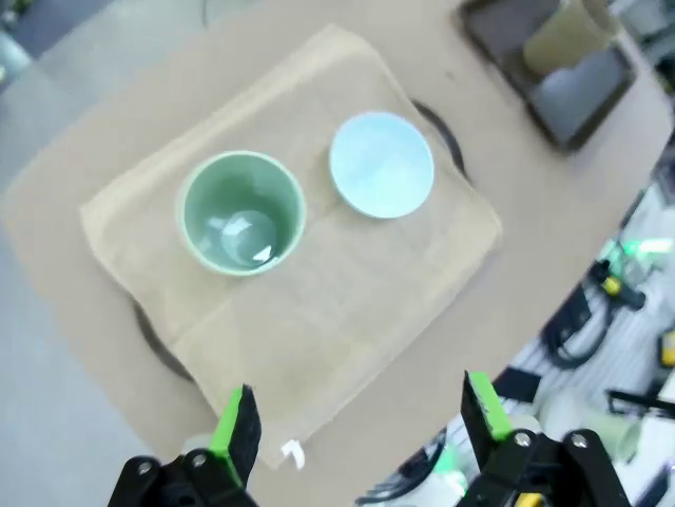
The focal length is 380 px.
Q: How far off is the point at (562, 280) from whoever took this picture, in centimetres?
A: I'd estimate 49.9 cm.
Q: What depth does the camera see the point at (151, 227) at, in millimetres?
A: I'd say 383 mm.
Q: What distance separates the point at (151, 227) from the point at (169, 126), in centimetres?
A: Close to 12.4 cm.
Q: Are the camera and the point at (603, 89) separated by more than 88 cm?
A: No.
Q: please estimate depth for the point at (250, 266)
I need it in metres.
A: It's roughly 0.404 m from the lens.
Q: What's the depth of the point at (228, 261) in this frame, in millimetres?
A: 394 mm or so.
